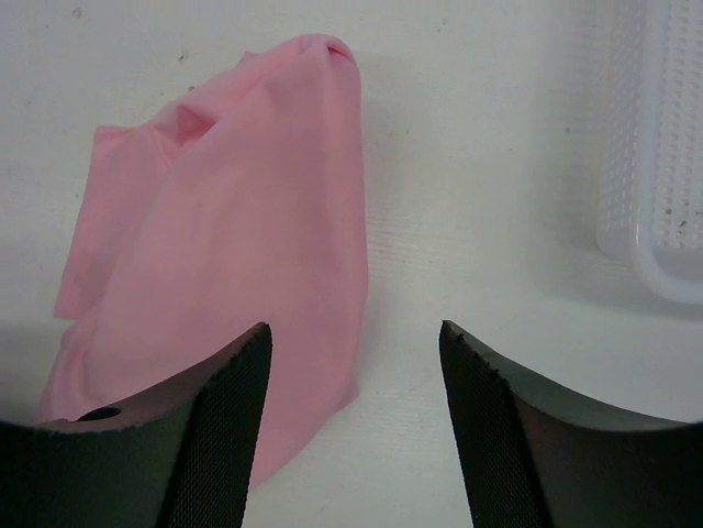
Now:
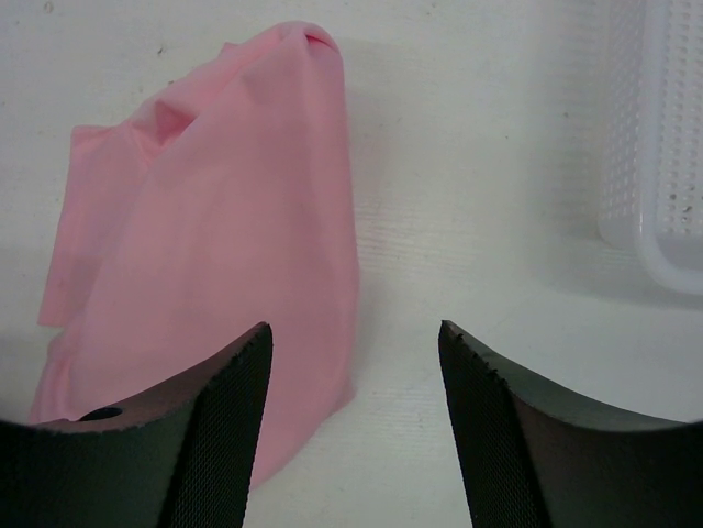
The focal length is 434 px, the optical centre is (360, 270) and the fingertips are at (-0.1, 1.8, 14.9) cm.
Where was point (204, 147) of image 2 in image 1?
[224, 151]
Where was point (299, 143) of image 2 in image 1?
[316, 149]
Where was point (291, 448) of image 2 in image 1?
[294, 445]
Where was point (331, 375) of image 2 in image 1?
[337, 373]
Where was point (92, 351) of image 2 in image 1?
[106, 343]
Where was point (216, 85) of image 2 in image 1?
[238, 92]
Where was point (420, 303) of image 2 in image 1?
[423, 306]
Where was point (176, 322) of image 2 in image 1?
[189, 317]
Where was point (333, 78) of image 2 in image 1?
[351, 89]
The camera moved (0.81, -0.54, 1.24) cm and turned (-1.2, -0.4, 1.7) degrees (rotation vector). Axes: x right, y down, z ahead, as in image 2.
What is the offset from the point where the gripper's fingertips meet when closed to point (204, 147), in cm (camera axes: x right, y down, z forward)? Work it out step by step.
Same point in image 1: (224, 151)
Lens distortion: small
With the camera's turn undone = (224, 151) rotated by (1.2, 0.4, -1.7) degrees = (223, 146)
Shift in x = 223 - 204 = 19 px
Pixels from centre = 223 - 360 = -137 px
Depth = (focal length × move right - pixels from centre × move ahead) / shift = (434 × 0.81 - (-137) × 1.24) / 19 = (351.54 - (-169.88)) / 19 = 521.42 / 19 = 27.4 cm
Right of the camera = (x - centre x) × depth / focal length = (204 - 360) × 27.4 / 434 = -9.8 cm
Down from the camera = (y - centre y) × depth / focal length = (147 - 270) × 27.4 / 434 = -7.8 cm
Offset = (right, down, depth) - fingertips = (-9.8, -7.8, 27.4) - (-0.1, 1.8, 14.9) = (-9.7, -9.6, 12.5) cm
Would the fingertips close on that exact spot? no
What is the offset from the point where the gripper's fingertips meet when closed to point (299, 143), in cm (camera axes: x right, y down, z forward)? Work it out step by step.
Same point in image 1: (316, 149)
Lens distortion: small
With the camera's turn undone = (316, 149) rotated by (1.2, 0.4, -1.7) degrees = (315, 141)
Shift in x = 315 - 299 = 16 px
Pixels from centre = 315 - 360 = -45 px
Depth = (focal length × move right - pixels from centre × move ahead) / shift = (434 × 0.81 - (-45) × 1.24) / 16 = (351.54 - (-55.8)) / 16 = 407.34 / 16 = 25.5 cm
Right of the camera = (x - centre x) × depth / focal length = (299 - 360) × 25.5 / 434 = -3.6 cm
Down from the camera = (y - centre y) × depth / focal length = (143 - 270) × 25.5 / 434 = -7.5 cm
Offset = (right, down, depth) - fingertips = (-3.6, -7.5, 25.5) - (-0.1, 1.8, 14.9) = (-3.5, -9.3, 10.6) cm
Would the fingertips close on that exact spot? no
